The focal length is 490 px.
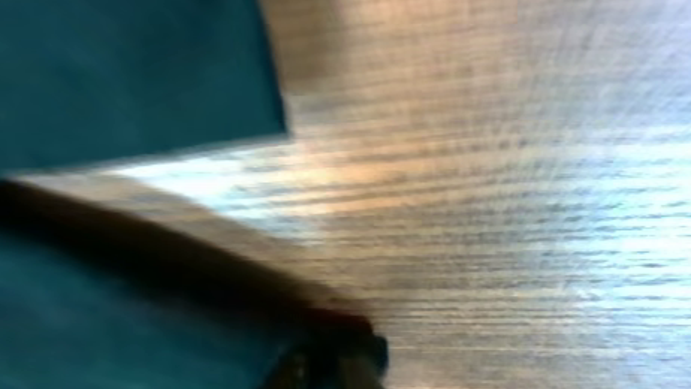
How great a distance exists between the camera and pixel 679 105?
8.4 centimetres

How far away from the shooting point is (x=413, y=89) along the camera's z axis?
8.5 cm

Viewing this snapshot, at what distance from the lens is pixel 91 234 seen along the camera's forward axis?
0.10 m

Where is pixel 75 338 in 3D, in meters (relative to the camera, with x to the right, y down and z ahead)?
(-0.067, 0.036, 0.116)

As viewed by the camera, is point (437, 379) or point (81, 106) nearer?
point (81, 106)

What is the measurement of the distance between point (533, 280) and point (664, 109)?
0.04 m

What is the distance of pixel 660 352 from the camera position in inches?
4.39

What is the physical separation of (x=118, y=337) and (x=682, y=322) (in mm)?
127

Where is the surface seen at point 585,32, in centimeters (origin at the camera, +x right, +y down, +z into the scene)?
(3.8, -2.6, 7.9)

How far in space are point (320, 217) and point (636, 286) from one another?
67mm

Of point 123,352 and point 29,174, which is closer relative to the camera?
point 29,174

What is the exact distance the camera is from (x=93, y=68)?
0.276 feet

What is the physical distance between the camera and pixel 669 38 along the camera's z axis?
0.259 ft

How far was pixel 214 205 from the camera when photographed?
98mm

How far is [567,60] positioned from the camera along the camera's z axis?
81mm

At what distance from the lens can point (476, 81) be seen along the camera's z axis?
0.08 m

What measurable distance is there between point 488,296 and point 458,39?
0.182ft

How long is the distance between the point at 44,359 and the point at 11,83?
0.07 metres

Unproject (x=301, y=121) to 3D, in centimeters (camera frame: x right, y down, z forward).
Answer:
(-0.8, -1.3, 8.9)

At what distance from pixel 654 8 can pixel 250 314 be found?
0.314 ft

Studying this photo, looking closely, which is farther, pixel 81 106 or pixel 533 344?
pixel 533 344
